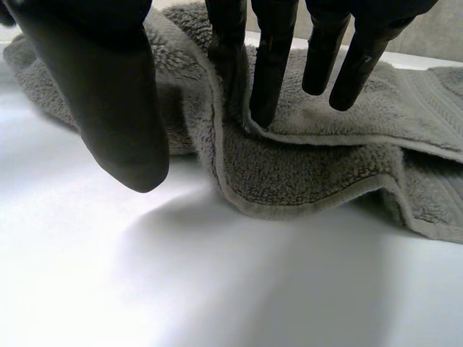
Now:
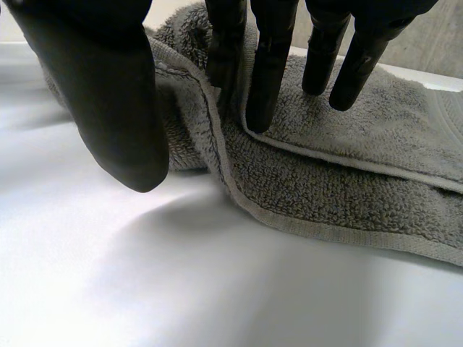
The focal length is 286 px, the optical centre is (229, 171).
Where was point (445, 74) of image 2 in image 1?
[417, 54]
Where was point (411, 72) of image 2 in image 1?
[385, 54]
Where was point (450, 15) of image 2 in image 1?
out of view
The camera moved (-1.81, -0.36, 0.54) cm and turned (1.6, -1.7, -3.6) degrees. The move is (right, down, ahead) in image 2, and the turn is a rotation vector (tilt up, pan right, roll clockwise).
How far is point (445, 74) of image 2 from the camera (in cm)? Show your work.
In image 1: (417, 54)
Lens distortion: small
Without the rotation = (417, 54) rotated by (-1.6, 1.7, 3.6) degrees = (434, 73)
Disparity in x = 434 − 445 = -11 px
Pixels from centre = 434 − 229 = 205 px
Depth = (focal length × move right − pixels from centre × move ahead) ÷ disparity = (286 × (-1.81) − 205 × 0.54) ÷ (-11) = (-517.66 − 110.7) ÷ (-11) = -628.36 ÷ (-11) = 57.1 cm
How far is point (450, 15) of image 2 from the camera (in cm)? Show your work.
In image 1: out of view, so can't triangulate
Estimated depth ≈ 53.7 cm
